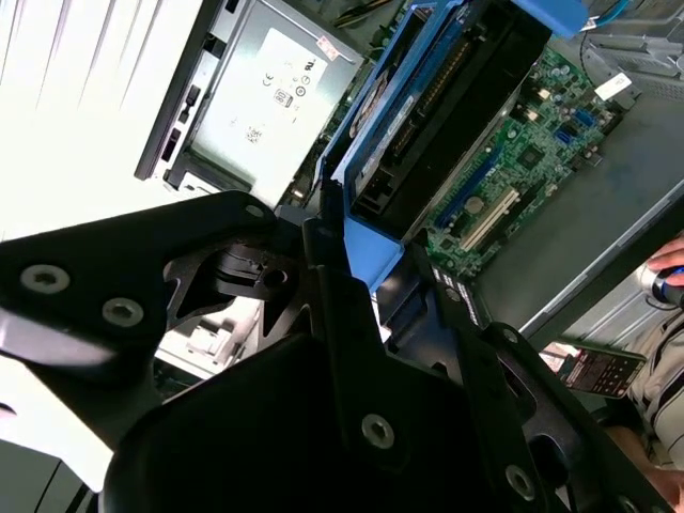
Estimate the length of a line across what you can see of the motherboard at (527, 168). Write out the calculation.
Physical span ≈ 24.1 cm
Opposite edges: (454, 273), (589, 82)
Span in the image = sqrt((589 - 454)^2 + (273 - 82)^2) = 234 px
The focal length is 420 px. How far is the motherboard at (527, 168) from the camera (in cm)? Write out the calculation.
Distance = focal length * physical span / span in the image = 420 * 24.1 / 234 = 43.3 cm
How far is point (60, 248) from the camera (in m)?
0.072
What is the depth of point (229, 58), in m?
0.279
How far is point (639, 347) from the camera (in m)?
0.765
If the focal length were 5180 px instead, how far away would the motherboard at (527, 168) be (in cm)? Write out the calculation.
Distance = focal length * physical span / span in the image = 5180 * 24.1 / 234 = 533.5 cm
